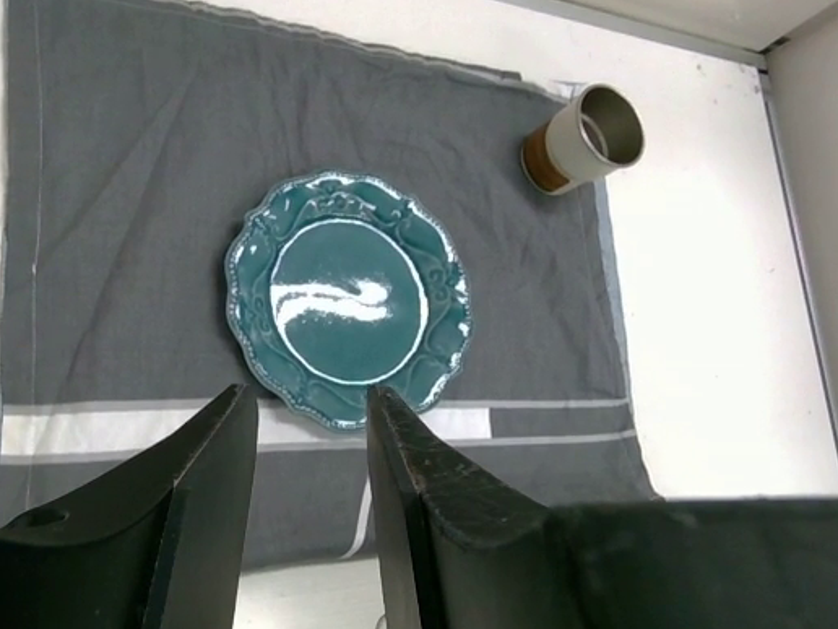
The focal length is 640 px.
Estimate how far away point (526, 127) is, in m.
0.614
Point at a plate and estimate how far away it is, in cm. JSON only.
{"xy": [348, 285], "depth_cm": 50.1}
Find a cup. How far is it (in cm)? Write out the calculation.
Position in the image: (593, 138)
Edges: (557, 114), (606, 172)
Apparent size = sqrt((606 - 557)**2 + (172 - 114)**2) = 76 px
True size ~ 6.8 cm
Depth = focal length * true size / apparent size = 640 * 6.8 / 76 = 57.3 cm
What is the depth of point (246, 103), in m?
0.499
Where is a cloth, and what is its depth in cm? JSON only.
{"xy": [159, 111], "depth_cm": 47.0}
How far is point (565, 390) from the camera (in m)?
0.571
